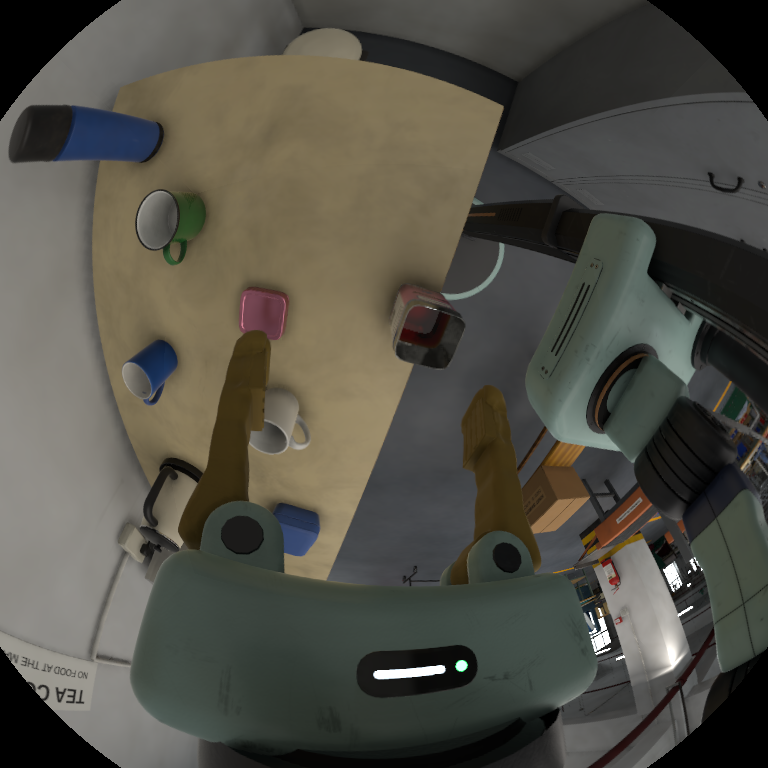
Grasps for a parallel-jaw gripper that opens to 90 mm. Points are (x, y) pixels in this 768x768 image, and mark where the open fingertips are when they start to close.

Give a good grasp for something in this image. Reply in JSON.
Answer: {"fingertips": [[132, 352], [159, 390]]}

